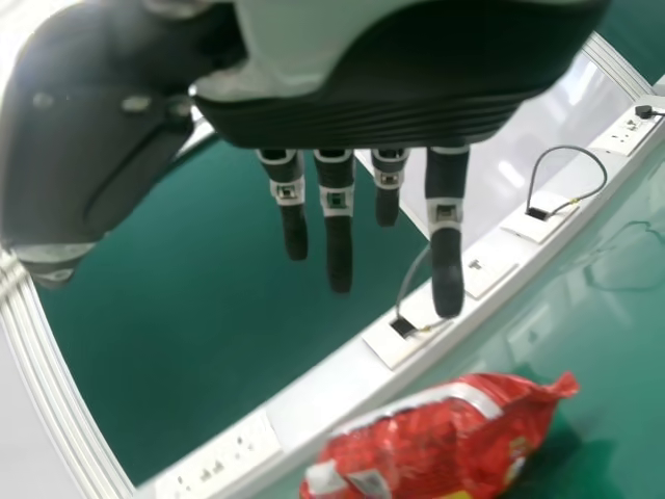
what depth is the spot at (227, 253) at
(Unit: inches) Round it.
Approximately 25 in.
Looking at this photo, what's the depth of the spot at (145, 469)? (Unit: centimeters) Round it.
I'd estimate 55 cm.
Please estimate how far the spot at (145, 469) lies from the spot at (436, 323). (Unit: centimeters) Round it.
About 54 cm apart.
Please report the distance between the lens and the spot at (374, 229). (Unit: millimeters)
About 660 mm.
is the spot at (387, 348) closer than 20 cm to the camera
nope
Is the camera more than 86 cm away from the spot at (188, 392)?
nope
